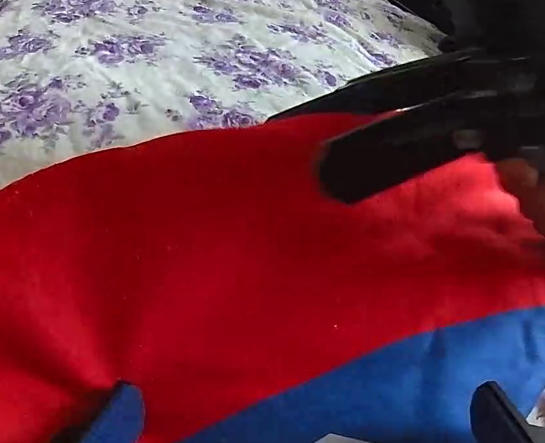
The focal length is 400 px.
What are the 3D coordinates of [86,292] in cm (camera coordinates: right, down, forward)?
(-5.8, 2.0, 11.3)

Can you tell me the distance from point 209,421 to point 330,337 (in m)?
0.05

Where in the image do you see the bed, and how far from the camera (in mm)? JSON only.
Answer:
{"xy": [128, 44], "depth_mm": 246}

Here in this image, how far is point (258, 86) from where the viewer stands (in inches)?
9.78

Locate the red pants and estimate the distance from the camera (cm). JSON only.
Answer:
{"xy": [154, 265], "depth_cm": 12.5}

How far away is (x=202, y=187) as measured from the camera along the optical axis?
14.3 cm

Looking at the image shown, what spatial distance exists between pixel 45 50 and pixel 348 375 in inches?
10.32

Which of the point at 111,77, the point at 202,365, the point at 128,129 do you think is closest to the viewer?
the point at 202,365

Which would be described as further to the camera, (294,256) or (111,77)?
(111,77)

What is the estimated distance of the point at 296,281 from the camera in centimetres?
13.7

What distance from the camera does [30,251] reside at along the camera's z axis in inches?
4.10

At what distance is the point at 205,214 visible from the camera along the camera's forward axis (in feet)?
0.45

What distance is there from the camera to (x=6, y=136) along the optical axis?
0.512 feet

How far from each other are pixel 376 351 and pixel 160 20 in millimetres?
288

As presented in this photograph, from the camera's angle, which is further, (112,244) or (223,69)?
(223,69)

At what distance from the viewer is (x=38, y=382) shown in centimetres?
9.5

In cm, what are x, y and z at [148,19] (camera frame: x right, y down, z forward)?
(-10.1, -16.4, 28.2)

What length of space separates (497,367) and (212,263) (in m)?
0.11

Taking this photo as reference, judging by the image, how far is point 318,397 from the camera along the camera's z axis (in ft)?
0.37
